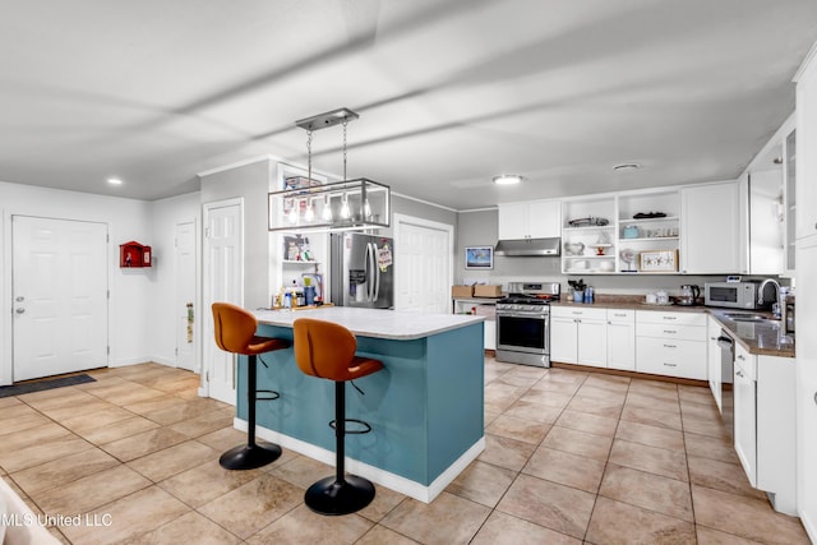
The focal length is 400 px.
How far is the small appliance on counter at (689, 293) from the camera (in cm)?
517.6
